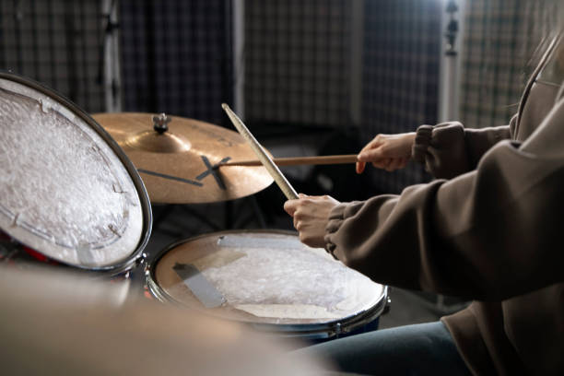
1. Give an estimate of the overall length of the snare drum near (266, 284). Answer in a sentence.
The object referred to as the snare drum near (266, 284) is roughly 0.37 metres long.
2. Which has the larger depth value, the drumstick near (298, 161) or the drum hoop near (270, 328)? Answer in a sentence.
From the camera's viewpoint, the farther of the drumstick near (298, 161) and the drum hoop near (270, 328) is the drumstick.
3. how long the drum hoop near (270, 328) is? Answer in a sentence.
Measured along its longest side, the drum hoop near (270, 328) is about 0.34 metres.
